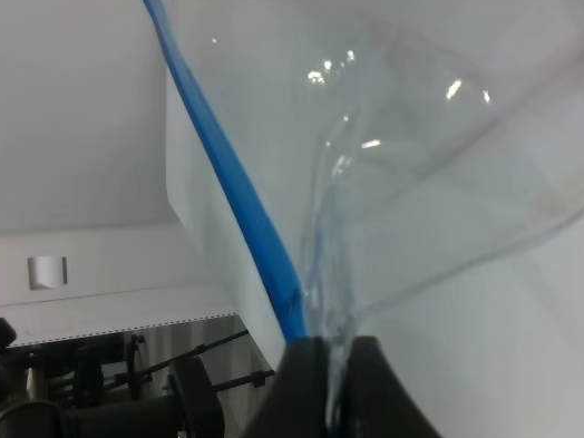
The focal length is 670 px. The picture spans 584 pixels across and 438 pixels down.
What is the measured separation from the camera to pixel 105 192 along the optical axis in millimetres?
943

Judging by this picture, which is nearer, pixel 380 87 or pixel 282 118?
pixel 380 87

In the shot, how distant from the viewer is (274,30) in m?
0.501

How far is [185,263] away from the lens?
5.517 feet

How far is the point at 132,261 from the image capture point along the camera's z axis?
5.342ft

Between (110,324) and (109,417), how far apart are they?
3.724 feet

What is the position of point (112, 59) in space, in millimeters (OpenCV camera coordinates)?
(-214, -190, 809)

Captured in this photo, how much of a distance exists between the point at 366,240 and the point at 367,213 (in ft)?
0.054

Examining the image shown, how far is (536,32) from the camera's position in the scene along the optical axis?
0.256 meters

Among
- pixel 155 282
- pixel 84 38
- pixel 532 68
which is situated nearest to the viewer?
pixel 532 68

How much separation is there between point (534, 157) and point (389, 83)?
0.117 meters

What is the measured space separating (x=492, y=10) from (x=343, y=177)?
159mm

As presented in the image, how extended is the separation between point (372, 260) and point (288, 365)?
29.2cm

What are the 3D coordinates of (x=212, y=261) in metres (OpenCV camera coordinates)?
(-0.084, 0.045, 0.710)

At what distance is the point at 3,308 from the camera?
160.5 centimetres

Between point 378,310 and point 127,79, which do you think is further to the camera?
point 127,79

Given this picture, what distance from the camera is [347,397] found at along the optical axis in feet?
0.323

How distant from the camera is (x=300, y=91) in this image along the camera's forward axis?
470 millimetres

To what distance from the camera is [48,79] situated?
0.804 m

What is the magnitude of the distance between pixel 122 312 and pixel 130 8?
1064 millimetres

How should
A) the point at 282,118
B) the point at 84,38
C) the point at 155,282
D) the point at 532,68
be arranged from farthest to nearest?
the point at 155,282 → the point at 84,38 → the point at 282,118 → the point at 532,68

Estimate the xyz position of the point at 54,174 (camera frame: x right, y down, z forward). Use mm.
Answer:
(-313, -59, 898)

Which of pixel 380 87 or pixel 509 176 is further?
pixel 380 87
